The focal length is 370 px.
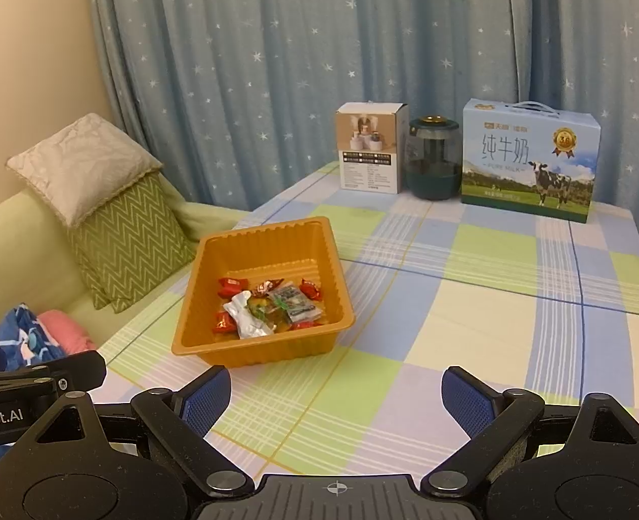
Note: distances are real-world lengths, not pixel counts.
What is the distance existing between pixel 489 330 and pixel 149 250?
44.00 inches

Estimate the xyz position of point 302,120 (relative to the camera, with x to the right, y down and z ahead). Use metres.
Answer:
(-0.053, -0.422, 1.096)

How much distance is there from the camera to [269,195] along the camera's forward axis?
130.8 centimetres

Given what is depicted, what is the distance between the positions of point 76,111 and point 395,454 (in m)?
1.670

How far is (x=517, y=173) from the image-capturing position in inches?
25.81

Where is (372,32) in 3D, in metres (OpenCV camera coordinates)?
(0.128, -0.590, 0.847)

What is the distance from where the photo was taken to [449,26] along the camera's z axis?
2.584 ft

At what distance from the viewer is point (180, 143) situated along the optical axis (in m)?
1.402

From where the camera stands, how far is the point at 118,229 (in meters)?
1.135

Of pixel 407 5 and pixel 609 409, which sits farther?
pixel 407 5

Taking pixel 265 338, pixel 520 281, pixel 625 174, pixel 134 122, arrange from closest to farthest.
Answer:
pixel 265 338 → pixel 520 281 → pixel 625 174 → pixel 134 122

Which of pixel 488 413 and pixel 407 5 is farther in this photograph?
pixel 407 5

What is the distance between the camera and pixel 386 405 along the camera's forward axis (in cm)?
38.5

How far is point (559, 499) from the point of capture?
0.043 meters

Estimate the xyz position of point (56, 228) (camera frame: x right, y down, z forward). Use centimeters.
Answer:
(-89.4, -11.9, 106.2)

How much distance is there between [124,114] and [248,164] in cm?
63.2

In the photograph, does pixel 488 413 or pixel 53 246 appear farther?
pixel 53 246

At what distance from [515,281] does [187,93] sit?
1223 millimetres

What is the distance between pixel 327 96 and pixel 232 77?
370mm

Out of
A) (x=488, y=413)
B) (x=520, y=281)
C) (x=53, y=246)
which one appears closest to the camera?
(x=488, y=413)

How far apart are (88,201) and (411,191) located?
959mm

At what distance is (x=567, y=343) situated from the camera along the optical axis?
15.92 inches

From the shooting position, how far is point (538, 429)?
7.5 cm
